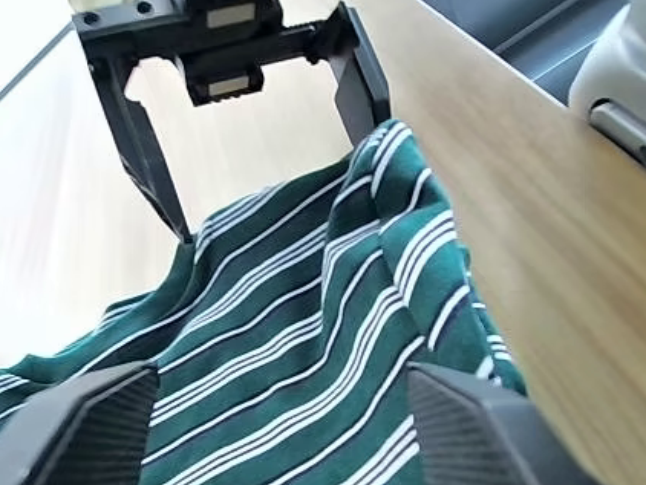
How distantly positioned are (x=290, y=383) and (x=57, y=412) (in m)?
0.111

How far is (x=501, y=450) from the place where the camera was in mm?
62

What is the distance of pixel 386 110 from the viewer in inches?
8.46

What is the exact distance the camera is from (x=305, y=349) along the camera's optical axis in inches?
6.79

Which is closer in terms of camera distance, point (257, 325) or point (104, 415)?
point (104, 415)

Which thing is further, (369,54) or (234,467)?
(369,54)

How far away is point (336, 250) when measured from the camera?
181 mm

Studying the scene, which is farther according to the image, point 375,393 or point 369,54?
point 369,54

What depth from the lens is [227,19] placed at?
0.197 meters

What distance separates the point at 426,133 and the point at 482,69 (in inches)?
1.49

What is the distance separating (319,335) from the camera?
6.79 inches

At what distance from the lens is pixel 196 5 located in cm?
18.7

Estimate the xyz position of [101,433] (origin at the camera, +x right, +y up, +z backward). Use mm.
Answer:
(-35, -30, -67)

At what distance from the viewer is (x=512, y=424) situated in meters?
0.066

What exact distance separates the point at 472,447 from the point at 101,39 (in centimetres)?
19.1

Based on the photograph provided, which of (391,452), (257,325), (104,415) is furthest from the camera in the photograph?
(257,325)

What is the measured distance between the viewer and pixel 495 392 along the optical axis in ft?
0.246

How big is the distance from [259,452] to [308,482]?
0.075 ft

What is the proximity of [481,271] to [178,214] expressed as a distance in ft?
0.405

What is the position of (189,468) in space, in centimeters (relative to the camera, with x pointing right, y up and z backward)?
(-5.1, -8.6, -16.2)

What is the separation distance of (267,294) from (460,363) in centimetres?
9.0

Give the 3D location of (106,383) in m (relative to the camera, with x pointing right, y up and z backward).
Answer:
(-0.037, -0.024, -0.073)

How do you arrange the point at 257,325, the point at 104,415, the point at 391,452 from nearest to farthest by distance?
the point at 104,415, the point at 391,452, the point at 257,325
